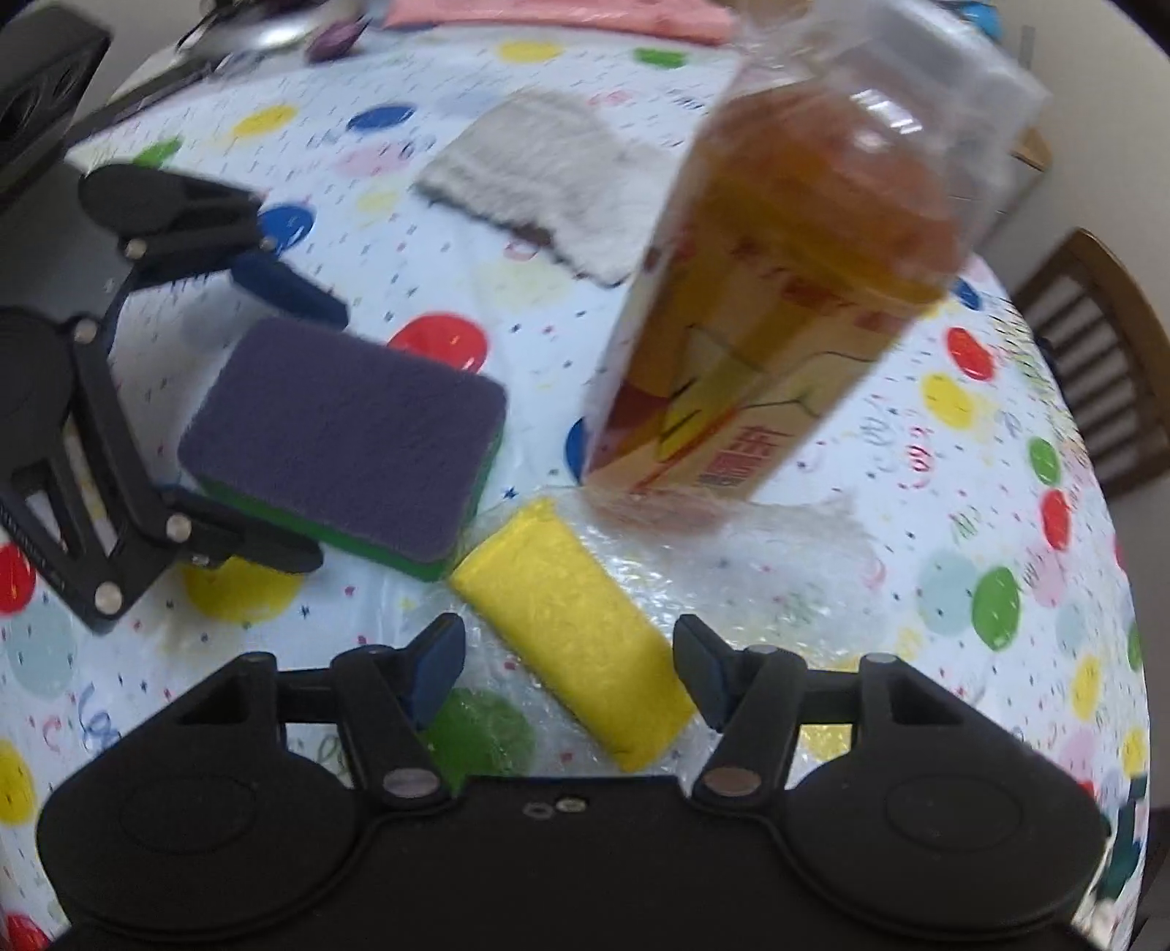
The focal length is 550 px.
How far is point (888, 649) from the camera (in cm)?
19.9
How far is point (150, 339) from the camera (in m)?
0.186
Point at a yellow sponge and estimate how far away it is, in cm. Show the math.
Pixel: (534, 582)
Opposite edges: (493, 535), (677, 733)
Apparent size = sqrt((677 - 493)^2 + (733 - 535)^2) = 270 px
Real size: about 8.4 cm
Depth = focal length * real size / apparent size = 550 * 8.4 / 270 = 17.1 cm
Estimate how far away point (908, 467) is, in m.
0.235
